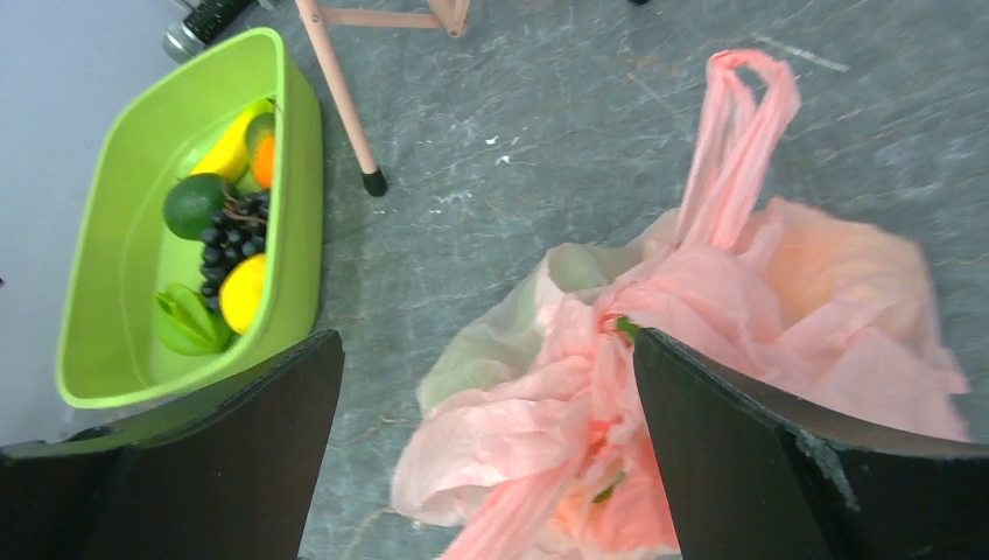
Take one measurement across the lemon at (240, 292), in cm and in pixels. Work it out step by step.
Actual size ≈ 5.9 cm
Endpoints: (231, 328), (249, 258)
Apparent size = √((249 - 231)² + (328 - 258)²) = 72 px
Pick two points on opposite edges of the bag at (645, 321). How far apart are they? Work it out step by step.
Actual size ≈ 26.3 cm
Endpoints: (421, 407), (882, 231)
Apparent size = √((882 - 421)² + (407 - 231)²) = 493 px
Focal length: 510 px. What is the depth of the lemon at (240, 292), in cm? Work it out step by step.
Distance = focal length · actual size / apparent size = 510 · 5.9 / 72 = 41.8 cm
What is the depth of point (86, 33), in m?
0.658
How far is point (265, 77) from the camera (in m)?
0.546
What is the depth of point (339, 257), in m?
0.465
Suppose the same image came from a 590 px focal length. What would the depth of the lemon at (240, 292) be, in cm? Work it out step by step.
Distance = focal length · actual size / apparent size = 590 · 5.9 / 72 = 48.3 cm
